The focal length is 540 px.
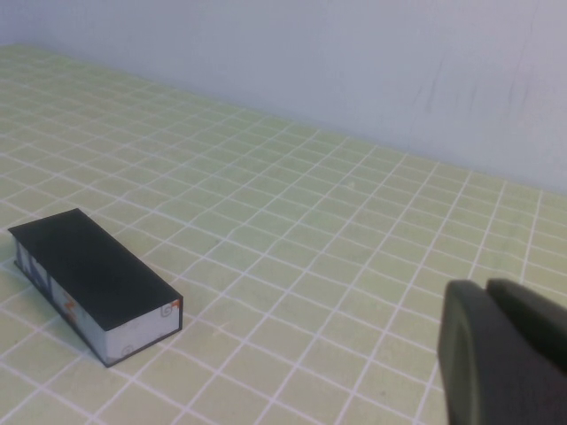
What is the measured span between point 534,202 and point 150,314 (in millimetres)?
580

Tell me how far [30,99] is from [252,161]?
1.315ft

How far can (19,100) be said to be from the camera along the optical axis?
881mm

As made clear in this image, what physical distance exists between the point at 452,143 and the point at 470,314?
30.30 inches

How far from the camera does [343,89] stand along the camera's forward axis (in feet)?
2.803

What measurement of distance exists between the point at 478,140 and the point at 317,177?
251 millimetres

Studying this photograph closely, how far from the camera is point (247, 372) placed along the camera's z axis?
1.449 ft

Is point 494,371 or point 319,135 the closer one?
point 494,371

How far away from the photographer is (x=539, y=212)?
29.11 inches

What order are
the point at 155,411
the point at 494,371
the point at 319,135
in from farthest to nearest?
the point at 319,135 > the point at 155,411 > the point at 494,371

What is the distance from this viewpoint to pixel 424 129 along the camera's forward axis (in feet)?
2.720

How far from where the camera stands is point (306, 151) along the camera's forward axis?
82.9 cm

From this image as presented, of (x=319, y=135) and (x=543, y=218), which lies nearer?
(x=543, y=218)

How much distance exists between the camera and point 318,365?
45.7 centimetres

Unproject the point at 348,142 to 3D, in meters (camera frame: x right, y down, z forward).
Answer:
(0.109, -0.133, 0.878)

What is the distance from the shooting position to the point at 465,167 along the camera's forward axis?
2.710ft

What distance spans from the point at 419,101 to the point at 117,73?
1.924 ft

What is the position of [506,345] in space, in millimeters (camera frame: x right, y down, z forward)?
(37, 20, 88)

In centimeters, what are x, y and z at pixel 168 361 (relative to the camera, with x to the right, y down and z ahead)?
(-9.3, 11.3, 44.2)

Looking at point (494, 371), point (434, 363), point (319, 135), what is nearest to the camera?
point (494, 371)

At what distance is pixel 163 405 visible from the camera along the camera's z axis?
406mm

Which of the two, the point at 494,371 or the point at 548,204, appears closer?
the point at 494,371

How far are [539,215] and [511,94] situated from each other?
17.1cm
